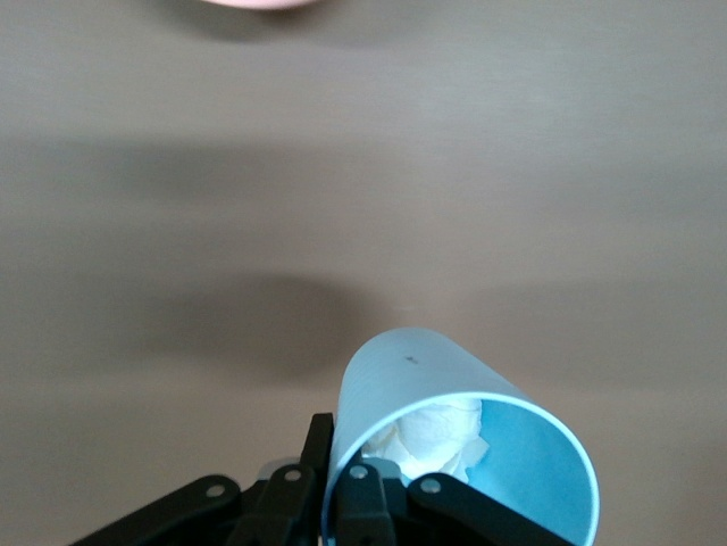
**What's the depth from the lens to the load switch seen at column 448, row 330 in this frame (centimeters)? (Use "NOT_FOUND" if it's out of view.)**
NOT_FOUND

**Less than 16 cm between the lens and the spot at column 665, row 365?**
no

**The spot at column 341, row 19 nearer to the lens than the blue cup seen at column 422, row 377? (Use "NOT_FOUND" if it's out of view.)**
no

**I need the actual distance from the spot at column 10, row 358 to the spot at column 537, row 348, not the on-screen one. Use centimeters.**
about 33.2 cm

